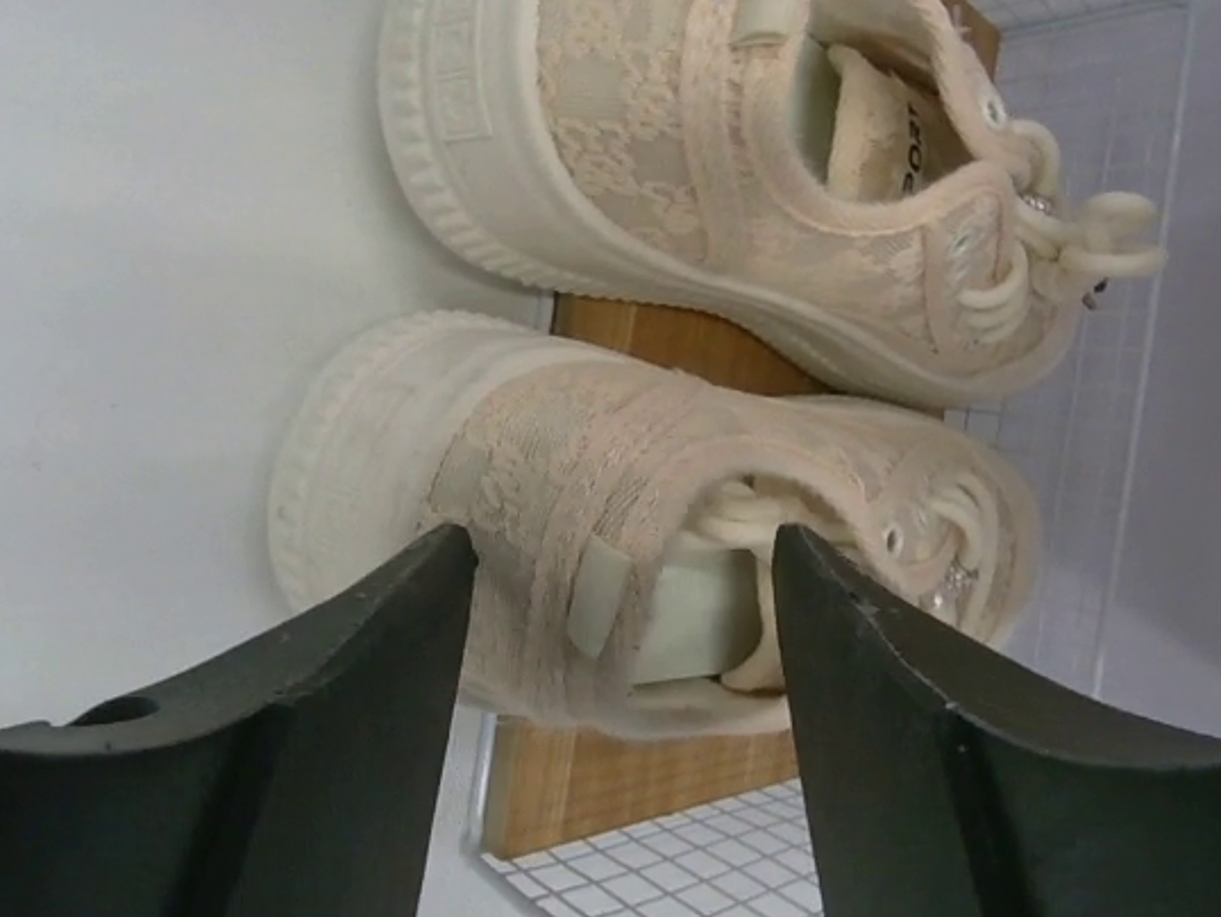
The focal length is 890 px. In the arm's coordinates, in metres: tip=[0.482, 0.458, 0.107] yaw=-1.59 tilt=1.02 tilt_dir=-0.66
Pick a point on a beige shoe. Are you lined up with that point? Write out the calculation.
Beige shoe: at (622, 489)
Spot straight below the gripper: (617, 550)
Offset right in the picture ≈ -0.007 m
Offset up in the picture ≈ 0.012 m
Picture right, in the arm's axes = (cos(yaw), sin(yaw)) = (cos(-1.59), sin(-1.59)) = (-0.019, -1.000)
Picture up, in the arm's axes = (-sin(yaw), cos(yaw)) = (1.000, -0.019)
Move = offset right · picture right + offset up · picture up = -0.007 · (-0.019, -1.000) + 0.012 · (1.000, -0.019) = (0.012, 0.007) m
Target = tip + move = (0.482, 0.458) + (0.012, 0.007) = (0.494, 0.465) m
Length of the move = √(0.012² + 0.007²) = 0.014 m
Lined up (within 0.02 m)? 0.014 < 0.02, so yes
